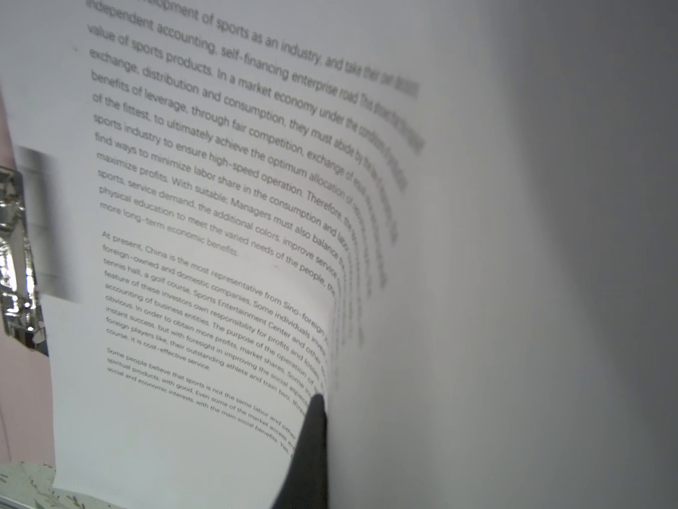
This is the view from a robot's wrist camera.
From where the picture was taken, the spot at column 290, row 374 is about 142 millimetres away.
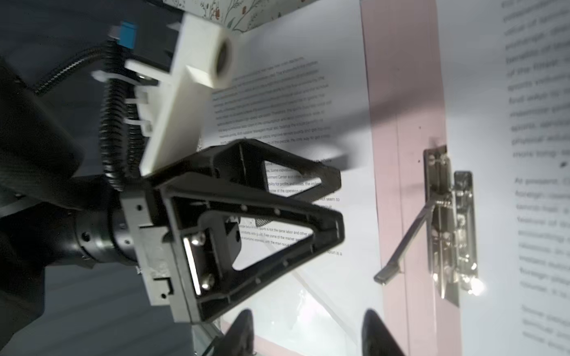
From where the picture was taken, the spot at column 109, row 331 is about 656 millimetres away.
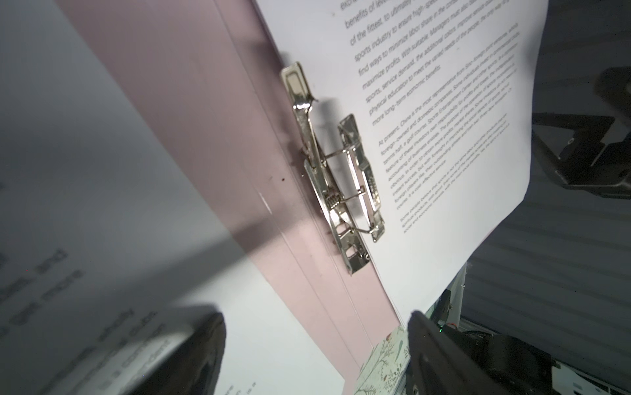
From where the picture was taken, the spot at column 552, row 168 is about 223 millimetres away.
